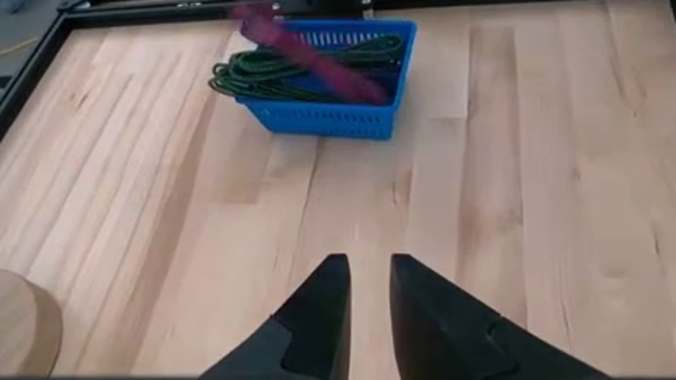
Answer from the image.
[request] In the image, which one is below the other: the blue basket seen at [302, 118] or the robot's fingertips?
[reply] In the image, the robot's fingertips are below the blue basket seen at [302, 118].
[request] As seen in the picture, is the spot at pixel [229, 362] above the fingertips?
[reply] No.
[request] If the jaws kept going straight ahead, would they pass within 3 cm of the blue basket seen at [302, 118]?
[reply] No
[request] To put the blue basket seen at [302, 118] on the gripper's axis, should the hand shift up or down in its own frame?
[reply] It's down in the gripper's frame.
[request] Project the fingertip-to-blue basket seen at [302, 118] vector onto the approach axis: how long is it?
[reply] It's 37.2 cm.
